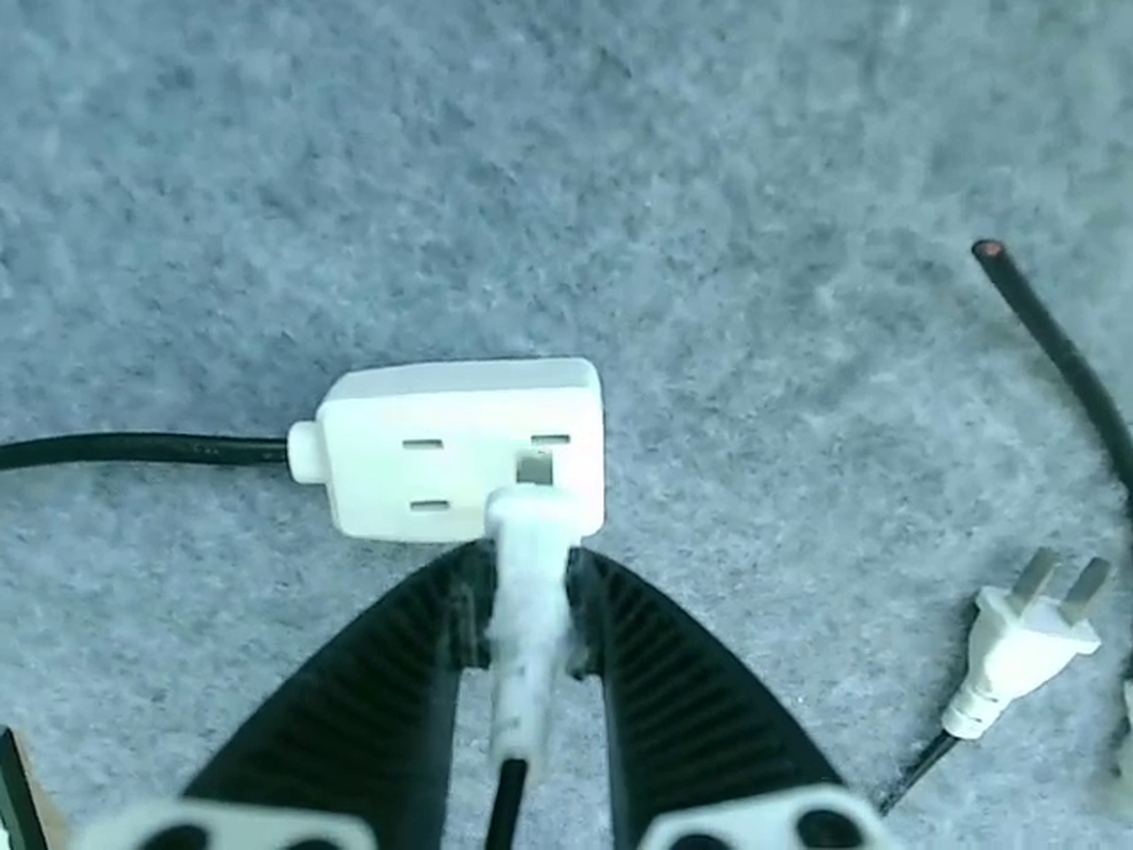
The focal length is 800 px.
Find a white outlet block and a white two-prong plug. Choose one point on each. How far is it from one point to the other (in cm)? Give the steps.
White outlet block: at (464, 464), depth ≈ 13.7 cm
White two-prong plug: at (528, 594), depth ≈ 11.8 cm
Gap across the image ≈ 2.2 cm
Depth gap = 13.7 − 11.8 = 1.9 cm
Total distance = √(gap across the image² + depth gap²) = √(2.2² + 1.9²) = 2.9 cm
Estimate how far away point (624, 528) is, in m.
0.168
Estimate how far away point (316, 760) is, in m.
0.083
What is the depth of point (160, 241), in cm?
14.1
